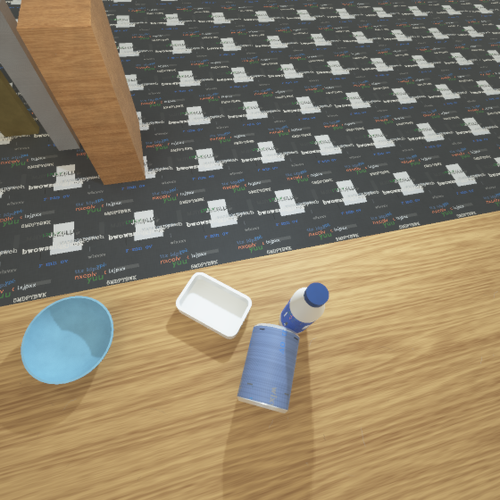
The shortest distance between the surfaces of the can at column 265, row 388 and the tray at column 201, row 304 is 21 millimetres.
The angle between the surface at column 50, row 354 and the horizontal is 33°.
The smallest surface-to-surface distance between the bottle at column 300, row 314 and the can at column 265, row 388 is 9 millimetres.
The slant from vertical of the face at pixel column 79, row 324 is 89°.
